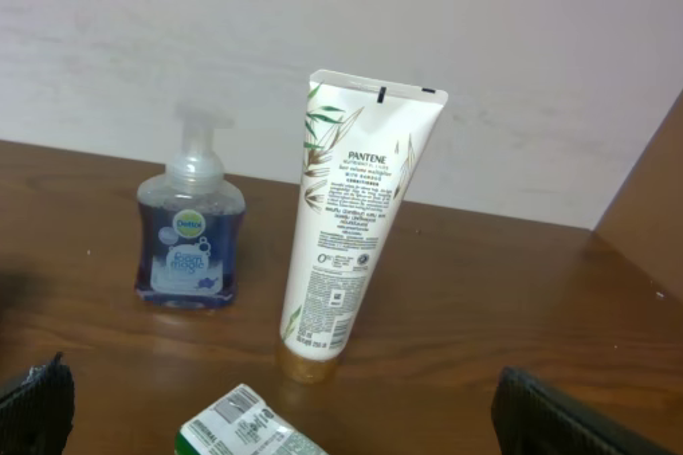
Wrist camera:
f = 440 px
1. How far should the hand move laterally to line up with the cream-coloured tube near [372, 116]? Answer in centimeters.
right 4.8
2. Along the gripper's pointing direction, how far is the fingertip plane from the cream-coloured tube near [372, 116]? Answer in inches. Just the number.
6.4
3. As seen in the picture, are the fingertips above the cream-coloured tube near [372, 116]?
no
